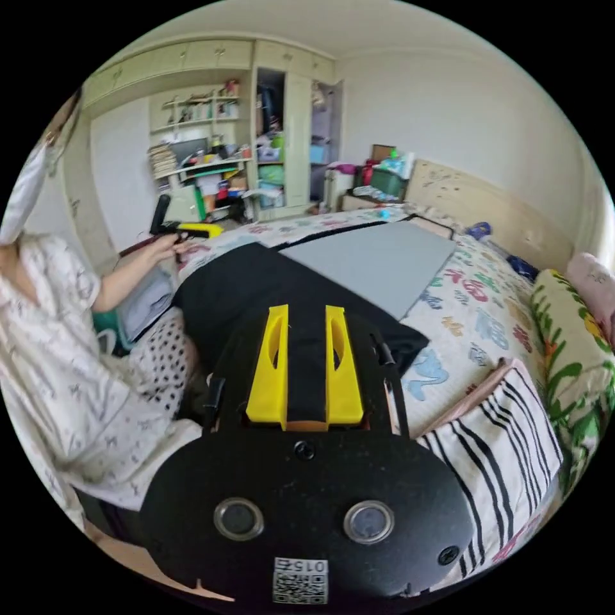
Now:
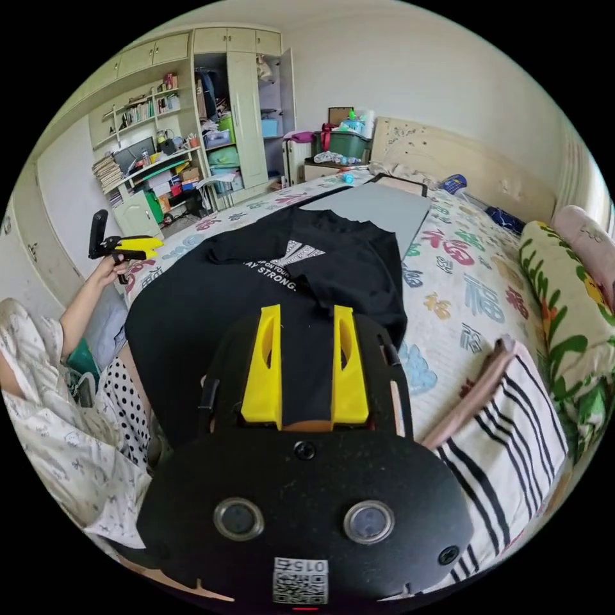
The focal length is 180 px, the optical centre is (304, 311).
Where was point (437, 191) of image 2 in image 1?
[464, 236]
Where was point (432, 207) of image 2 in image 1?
[457, 250]
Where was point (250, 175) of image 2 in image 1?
[293, 195]
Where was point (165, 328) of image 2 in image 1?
[222, 301]
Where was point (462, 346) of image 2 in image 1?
[470, 359]
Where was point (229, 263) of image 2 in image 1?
[284, 263]
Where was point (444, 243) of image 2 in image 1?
[463, 280]
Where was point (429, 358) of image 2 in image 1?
[443, 361]
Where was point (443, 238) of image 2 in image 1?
[463, 277]
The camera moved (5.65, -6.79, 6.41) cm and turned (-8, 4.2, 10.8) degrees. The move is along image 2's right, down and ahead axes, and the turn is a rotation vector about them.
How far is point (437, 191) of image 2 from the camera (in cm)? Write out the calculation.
Match in image 1: (464, 236)
Lens distortion: too large to triangulate
Depth ≈ 95.2 cm
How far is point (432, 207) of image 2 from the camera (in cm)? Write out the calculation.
Match in image 1: (457, 250)
Lens distortion: too large to triangulate
Depth ≈ 69.3 cm
